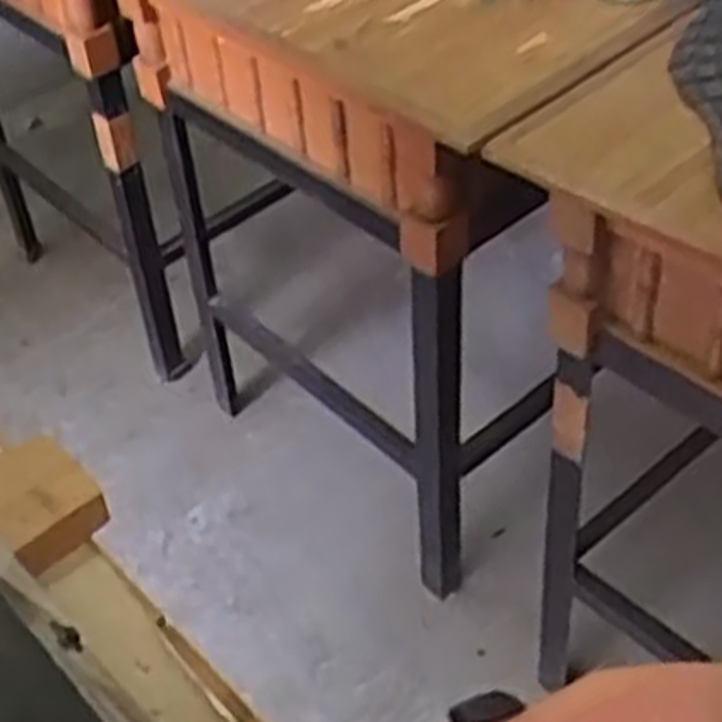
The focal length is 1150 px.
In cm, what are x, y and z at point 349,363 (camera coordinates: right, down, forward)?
(-2.0, 0.4, 196.3)

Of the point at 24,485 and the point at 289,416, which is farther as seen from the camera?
the point at 289,416

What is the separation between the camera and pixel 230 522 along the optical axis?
162.3cm

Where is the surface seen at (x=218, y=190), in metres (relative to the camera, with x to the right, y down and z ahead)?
(-0.213, -0.254, 1.696)

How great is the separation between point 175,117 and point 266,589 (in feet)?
2.077

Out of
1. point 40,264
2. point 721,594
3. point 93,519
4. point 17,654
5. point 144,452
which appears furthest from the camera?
point 40,264

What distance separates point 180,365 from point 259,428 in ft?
0.608

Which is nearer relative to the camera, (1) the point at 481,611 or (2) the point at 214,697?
(2) the point at 214,697

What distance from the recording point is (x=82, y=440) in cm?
174.5

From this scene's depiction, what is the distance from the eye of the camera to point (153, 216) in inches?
65.91

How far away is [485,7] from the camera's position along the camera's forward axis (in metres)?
1.114

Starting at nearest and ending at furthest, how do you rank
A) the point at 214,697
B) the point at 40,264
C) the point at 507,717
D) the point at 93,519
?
the point at 507,717
the point at 214,697
the point at 93,519
the point at 40,264

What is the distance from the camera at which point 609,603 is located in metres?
1.259

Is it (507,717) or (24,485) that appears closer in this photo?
(507,717)

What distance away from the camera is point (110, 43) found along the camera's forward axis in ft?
4.575

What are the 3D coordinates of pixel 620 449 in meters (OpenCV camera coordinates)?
(0.292, 0.099, 1.360)

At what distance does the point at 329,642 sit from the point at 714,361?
734mm

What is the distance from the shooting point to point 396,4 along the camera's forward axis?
113.0 cm

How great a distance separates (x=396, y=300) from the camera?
194.8 cm

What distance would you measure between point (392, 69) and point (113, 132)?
57.3 centimetres

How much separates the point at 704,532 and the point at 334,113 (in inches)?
27.15

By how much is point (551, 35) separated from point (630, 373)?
1.464 feet

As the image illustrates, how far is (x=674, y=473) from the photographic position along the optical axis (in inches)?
53.75
